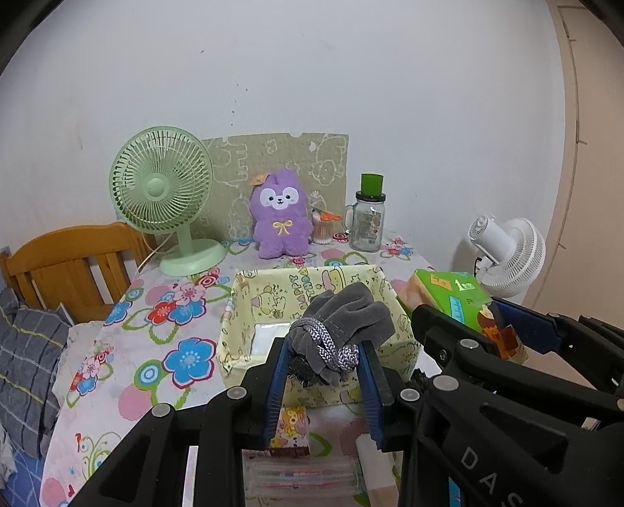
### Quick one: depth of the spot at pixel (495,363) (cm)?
around 5.7 centimetres

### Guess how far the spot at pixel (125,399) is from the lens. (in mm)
around 229 millimetres

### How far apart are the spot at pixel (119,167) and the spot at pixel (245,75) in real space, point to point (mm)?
around 378 millimetres

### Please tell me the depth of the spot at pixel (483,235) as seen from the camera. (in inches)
around 25.3 inches

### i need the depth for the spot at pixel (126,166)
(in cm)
around 36.3 centimetres

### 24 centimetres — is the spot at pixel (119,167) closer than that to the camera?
no

